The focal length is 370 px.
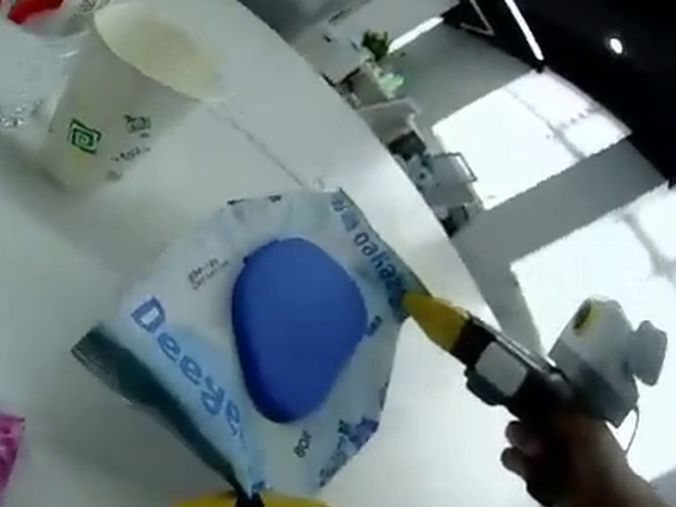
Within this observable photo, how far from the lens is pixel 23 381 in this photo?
91 mm

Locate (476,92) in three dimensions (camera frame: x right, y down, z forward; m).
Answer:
(1.589, -1.807, 3.683)

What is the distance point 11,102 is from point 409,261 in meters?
0.412

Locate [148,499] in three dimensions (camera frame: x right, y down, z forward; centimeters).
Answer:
(-7.0, 9.3, 10.6)

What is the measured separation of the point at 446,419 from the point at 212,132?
0.337 metres

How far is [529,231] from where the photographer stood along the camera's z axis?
2424 millimetres

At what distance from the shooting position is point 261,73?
0.387 meters

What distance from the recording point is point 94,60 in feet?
0.381

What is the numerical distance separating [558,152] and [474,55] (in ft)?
6.730

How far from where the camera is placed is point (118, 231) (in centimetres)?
15.6

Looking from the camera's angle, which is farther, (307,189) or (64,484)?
(307,189)

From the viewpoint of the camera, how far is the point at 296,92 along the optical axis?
43.6 cm

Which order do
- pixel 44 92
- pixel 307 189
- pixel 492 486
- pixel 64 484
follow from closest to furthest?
1. pixel 64 484
2. pixel 44 92
3. pixel 307 189
4. pixel 492 486

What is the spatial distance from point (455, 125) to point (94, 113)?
400.9 cm

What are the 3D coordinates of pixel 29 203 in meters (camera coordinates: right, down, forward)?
(-0.132, -0.028, 0.122)

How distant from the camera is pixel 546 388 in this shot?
18.8 centimetres

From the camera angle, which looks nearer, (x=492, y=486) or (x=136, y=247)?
(x=136, y=247)

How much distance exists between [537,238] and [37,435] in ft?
9.065

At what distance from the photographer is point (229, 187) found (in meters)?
0.238

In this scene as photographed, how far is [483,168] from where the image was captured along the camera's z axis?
10.379ft

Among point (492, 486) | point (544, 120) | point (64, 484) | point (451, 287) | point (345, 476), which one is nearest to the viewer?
point (64, 484)

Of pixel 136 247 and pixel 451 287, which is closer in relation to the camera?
pixel 136 247

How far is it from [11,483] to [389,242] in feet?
1.301
